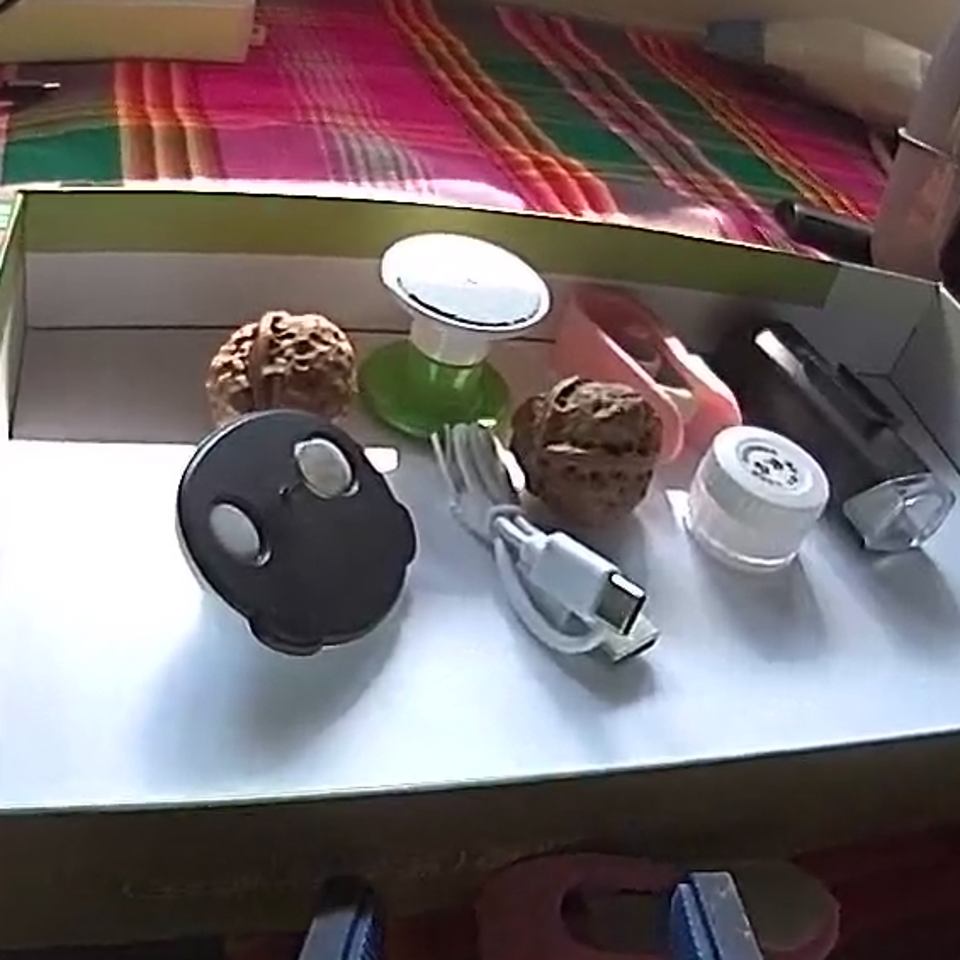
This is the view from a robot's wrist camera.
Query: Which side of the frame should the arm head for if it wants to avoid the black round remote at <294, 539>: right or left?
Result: right
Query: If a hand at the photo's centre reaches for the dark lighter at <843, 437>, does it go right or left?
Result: right
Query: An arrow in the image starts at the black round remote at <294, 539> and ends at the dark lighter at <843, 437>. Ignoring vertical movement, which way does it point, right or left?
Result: right
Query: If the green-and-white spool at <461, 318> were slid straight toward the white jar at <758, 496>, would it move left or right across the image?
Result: right
